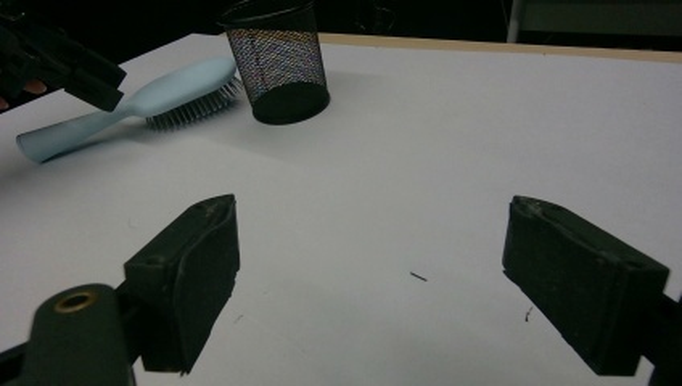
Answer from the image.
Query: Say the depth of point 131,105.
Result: 0.352 m.
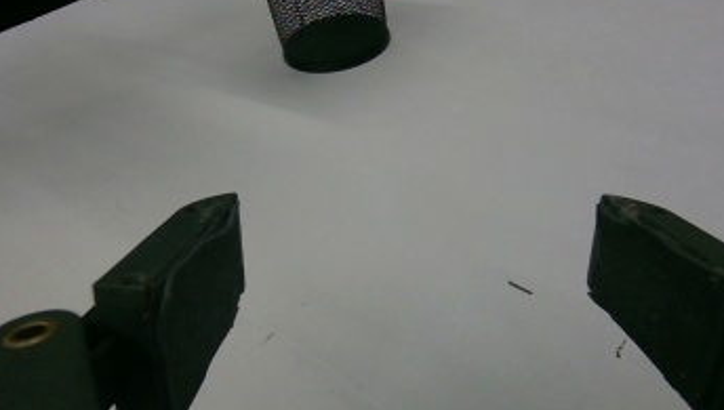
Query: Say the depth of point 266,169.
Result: 0.257 m.
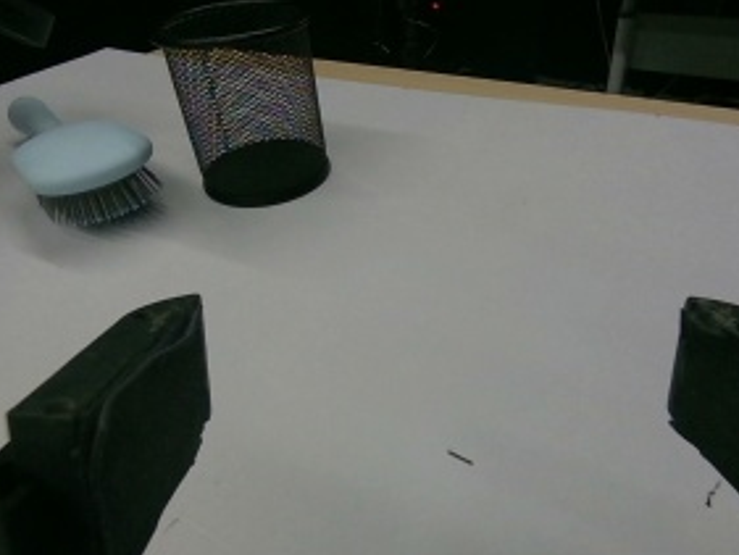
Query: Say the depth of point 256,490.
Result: 0.196 m.
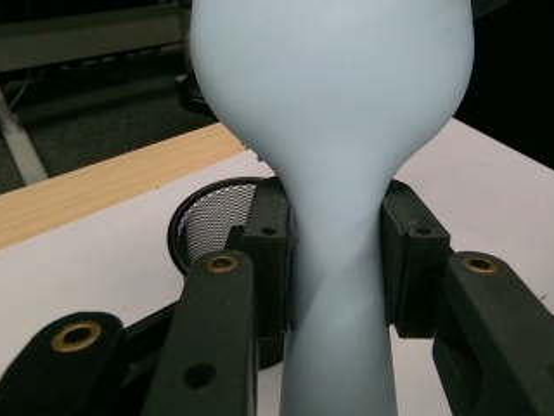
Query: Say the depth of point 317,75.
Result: 0.080 m.
